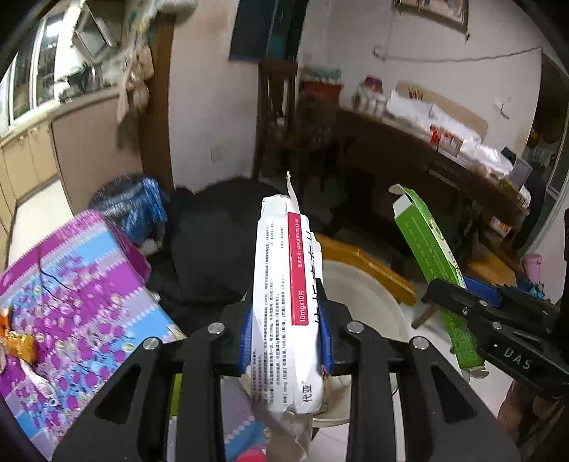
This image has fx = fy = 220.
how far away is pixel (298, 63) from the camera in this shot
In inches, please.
54.0 inches

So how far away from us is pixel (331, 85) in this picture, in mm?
1321 millimetres

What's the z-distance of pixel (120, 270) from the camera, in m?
0.280 metres

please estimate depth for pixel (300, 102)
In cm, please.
143.1 centimetres

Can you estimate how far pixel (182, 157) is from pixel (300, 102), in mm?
981 millimetres

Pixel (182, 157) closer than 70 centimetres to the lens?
no

